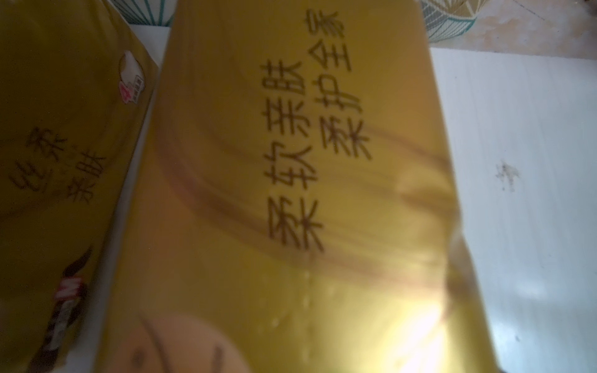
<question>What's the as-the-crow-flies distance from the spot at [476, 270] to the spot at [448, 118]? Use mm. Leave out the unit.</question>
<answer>87</answer>
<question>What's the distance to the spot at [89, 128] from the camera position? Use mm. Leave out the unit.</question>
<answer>96</answer>
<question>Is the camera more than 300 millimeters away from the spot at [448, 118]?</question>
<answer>no</answer>
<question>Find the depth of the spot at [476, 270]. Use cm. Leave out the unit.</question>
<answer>11.1</answer>
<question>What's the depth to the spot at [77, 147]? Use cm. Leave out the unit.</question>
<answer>9.2</answer>
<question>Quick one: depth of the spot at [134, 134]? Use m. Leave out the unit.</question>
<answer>0.122</answer>
